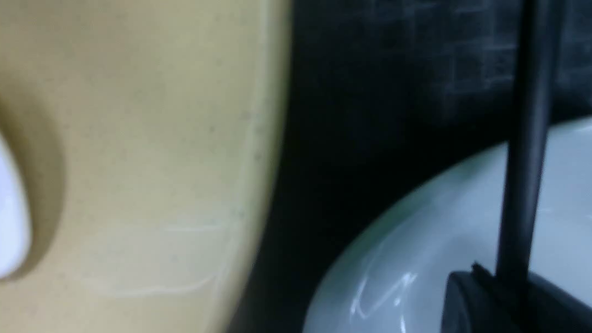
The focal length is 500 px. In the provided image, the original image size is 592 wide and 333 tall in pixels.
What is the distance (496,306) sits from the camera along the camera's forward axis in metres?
0.091

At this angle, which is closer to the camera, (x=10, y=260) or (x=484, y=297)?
(x=484, y=297)

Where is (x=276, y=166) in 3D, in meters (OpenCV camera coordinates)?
(-0.006, 0.000, 0.151)

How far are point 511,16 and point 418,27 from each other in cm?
2.5

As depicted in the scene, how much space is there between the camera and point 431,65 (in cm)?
14.0

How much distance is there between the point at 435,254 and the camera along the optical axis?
0.135 metres

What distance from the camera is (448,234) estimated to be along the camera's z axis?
0.131 meters

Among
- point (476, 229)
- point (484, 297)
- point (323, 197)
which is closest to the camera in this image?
point (484, 297)

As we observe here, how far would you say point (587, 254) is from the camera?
0.131 m

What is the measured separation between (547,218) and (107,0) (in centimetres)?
13.0

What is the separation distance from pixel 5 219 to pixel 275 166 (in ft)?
0.250

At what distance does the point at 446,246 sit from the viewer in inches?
5.24

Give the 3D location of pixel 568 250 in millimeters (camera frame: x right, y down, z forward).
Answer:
(73, 23, 132)

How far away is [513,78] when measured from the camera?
5.51 inches

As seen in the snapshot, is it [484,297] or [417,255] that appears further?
[417,255]

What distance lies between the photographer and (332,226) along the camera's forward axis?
0.155 metres

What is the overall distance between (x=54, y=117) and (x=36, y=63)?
0.61 inches

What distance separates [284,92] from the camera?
144 millimetres

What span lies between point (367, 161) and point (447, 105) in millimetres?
28

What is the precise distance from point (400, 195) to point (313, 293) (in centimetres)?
4.3

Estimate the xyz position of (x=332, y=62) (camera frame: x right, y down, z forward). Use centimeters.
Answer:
(1.0, -3.0, 14.2)

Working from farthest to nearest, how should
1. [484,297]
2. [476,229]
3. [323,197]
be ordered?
1. [323,197]
2. [476,229]
3. [484,297]
